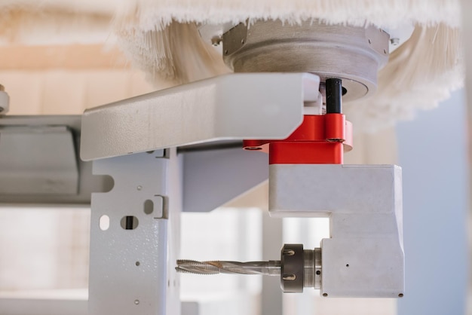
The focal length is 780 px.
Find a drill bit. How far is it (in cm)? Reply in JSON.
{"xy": [229, 267], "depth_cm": 68.6}
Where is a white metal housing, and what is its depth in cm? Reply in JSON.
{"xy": [350, 223], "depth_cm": 64.8}
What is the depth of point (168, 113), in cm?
62.0
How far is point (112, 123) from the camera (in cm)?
67.7
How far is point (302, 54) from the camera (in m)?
0.655
